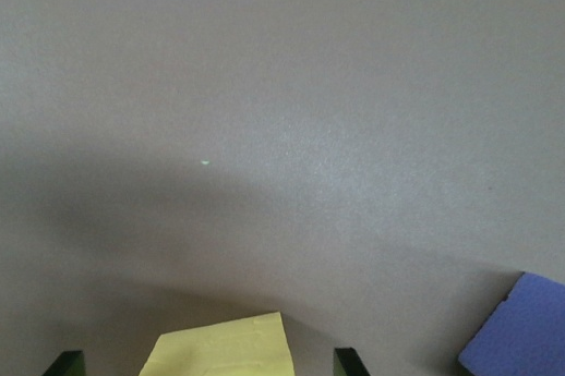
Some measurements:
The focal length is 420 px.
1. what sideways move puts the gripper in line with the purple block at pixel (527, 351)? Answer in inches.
right: 5.4 in
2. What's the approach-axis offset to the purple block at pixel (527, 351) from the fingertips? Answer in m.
~0.017 m
